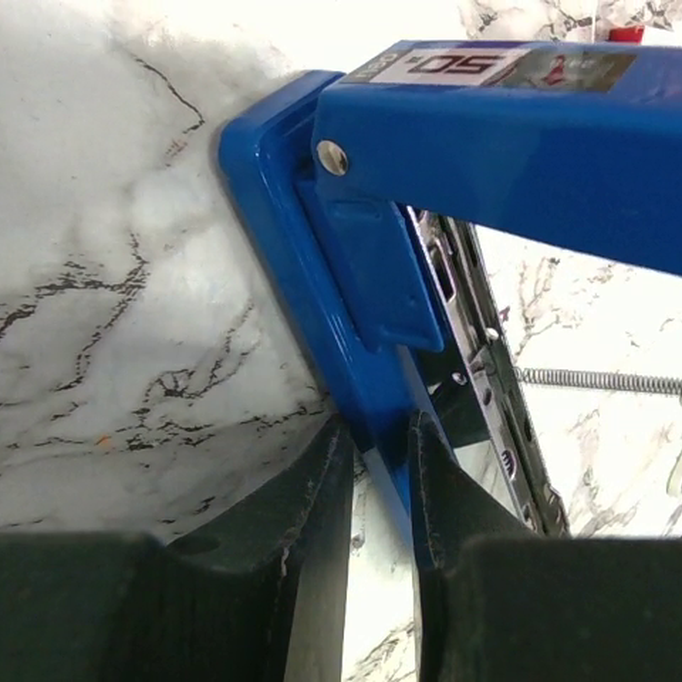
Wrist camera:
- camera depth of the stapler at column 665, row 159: 69 millimetres
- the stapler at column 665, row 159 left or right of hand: Right
